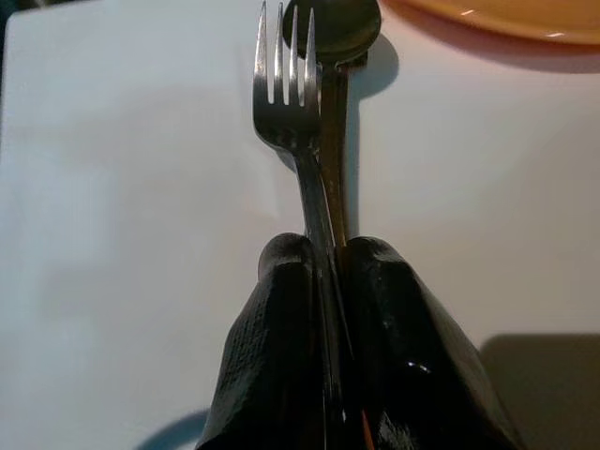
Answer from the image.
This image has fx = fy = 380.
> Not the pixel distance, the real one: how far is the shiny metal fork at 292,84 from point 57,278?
The distance of the shiny metal fork at 292,84 from point 57,278 is about 0.100 m.
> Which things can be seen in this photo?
A metal fork, a spoon, two black gripper fingers, part of an orange rounded object and a white surface are in view.
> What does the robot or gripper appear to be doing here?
It seems to be picking up or putting down cutlery.
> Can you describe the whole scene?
Two dark gripper fingers reach in from the bottom of the photo, with a metal fork between them and a spoon lying beneath it. They are over a pale white surface with soft shadows. The edge of an orange rounded object shows at the top right, and a bluish curved shape is partly visible at the bottom left.
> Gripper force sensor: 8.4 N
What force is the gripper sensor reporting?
The gripper force sensor reports 8.4 N.
